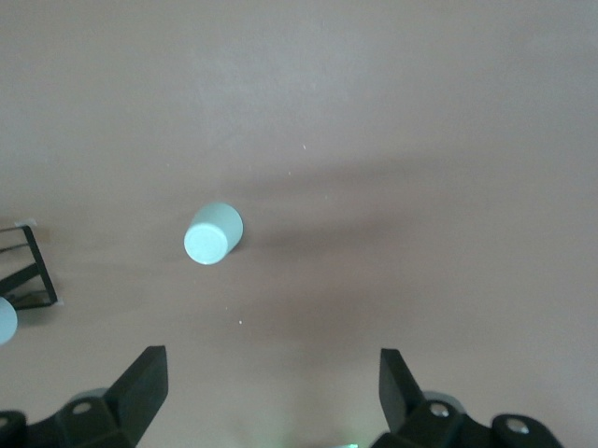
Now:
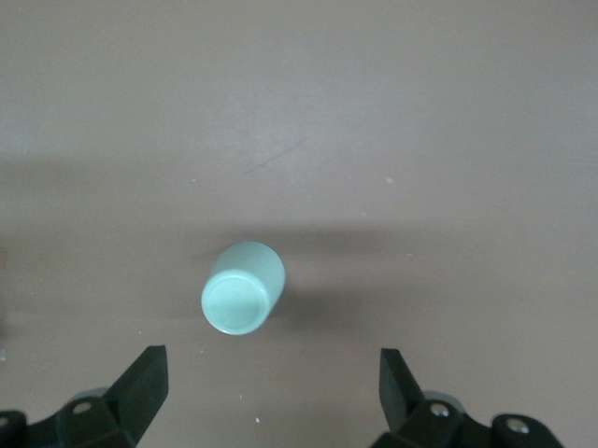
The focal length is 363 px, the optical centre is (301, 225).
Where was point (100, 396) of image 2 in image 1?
on the gripper
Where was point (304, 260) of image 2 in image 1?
[254, 211]
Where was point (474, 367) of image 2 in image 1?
[383, 269]
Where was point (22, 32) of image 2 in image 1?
[26, 73]
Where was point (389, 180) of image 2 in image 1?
[305, 148]
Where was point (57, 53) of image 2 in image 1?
[54, 85]
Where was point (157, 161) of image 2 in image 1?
[140, 154]
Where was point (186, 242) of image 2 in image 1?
[171, 208]
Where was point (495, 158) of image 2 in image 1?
[379, 122]
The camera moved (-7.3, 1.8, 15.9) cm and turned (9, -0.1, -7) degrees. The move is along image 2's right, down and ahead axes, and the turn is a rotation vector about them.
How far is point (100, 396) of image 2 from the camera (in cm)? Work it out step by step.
Same point in image 1: it moves with the camera, so can't triangulate
Estimated depth ≈ 11.2 cm
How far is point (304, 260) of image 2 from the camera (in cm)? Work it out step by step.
Same point in image 1: (254, 211)
Lens distortion: small
Corrected for the turn = (254, 211) rotated by (-9, 0.1, 7) degrees = (253, 262)
Parallax in x = 253 − 304 = -51 px
Pixels from centre = 253 − 301 = -48 px
Depth = (focal length × move right − pixels from centre × move ahead) / parallax = (363 × (-7.3) − (-48) × 15.9) / (-51) = (-2649.9 − (-763.2)) / (-51) = -1886.7 / (-51) = 37.0 cm
